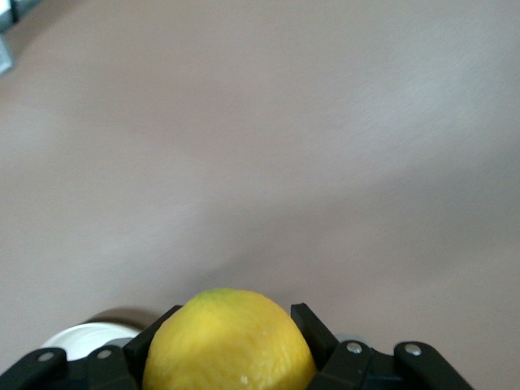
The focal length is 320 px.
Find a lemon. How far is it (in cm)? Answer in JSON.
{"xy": [230, 340], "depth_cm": 10.5}
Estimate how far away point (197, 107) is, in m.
0.29
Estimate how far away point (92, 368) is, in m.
0.10
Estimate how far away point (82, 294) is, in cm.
33.6
